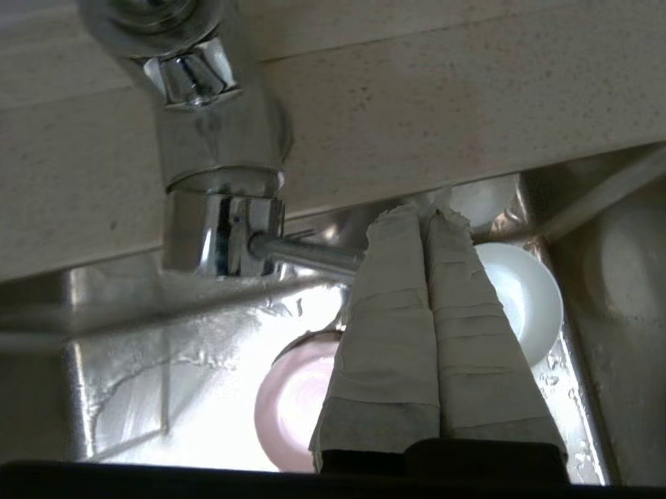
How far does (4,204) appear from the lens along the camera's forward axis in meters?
0.221

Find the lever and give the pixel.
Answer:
(304, 253)

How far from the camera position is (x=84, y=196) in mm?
221

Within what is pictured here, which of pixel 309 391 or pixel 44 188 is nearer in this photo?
pixel 44 188

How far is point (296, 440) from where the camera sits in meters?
0.406

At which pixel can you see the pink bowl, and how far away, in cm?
[291, 405], 41.3 cm

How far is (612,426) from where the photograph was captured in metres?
0.383

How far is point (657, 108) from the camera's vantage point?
0.742ft

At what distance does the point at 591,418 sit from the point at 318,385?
10.45 inches

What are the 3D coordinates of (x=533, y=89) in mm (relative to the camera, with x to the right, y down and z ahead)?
(110, -88, 234)

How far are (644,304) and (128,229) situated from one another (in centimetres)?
33.7

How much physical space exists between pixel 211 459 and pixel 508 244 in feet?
1.106

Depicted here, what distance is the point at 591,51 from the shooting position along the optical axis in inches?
9.25

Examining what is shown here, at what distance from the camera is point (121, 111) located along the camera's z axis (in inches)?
9.22

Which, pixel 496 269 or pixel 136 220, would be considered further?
pixel 496 269

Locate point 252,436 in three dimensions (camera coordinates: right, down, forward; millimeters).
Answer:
(-74, 173, 420)

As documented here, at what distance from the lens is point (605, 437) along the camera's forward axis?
397 millimetres
